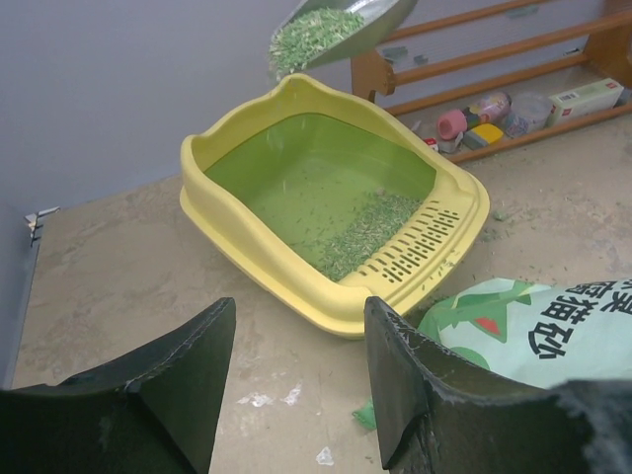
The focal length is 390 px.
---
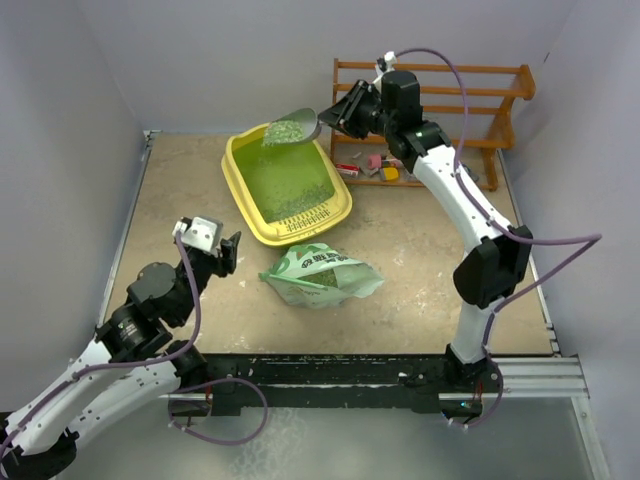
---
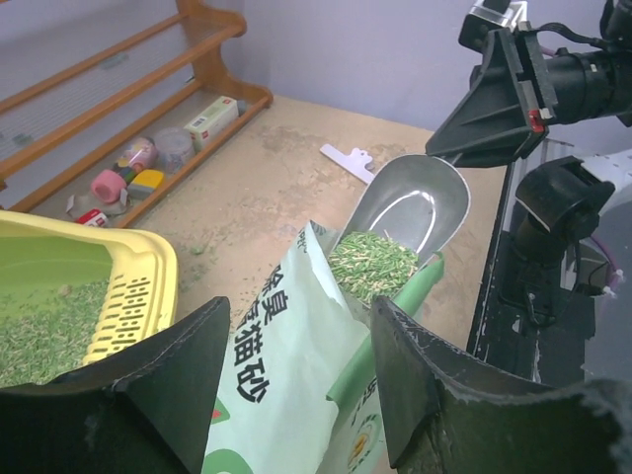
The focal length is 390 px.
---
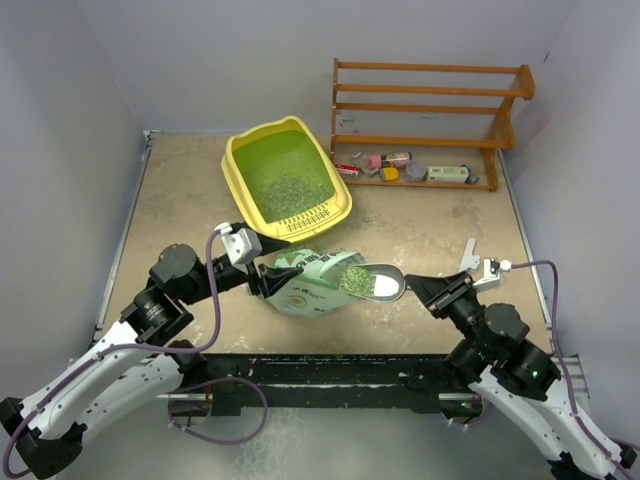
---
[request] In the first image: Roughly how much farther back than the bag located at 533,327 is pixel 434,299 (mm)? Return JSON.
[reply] {"estimate_mm": 203}
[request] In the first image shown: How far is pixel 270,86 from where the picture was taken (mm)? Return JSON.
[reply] {"estimate_mm": 652}
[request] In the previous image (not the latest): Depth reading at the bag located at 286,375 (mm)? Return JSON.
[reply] {"estimate_mm": 246}
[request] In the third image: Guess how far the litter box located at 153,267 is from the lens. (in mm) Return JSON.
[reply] {"estimate_mm": 410}
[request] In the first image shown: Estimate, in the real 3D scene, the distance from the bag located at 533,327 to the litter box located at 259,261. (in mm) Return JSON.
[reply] {"estimate_mm": 267}
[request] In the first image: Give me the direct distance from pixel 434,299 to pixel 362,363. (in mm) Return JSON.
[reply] {"estimate_mm": 120}
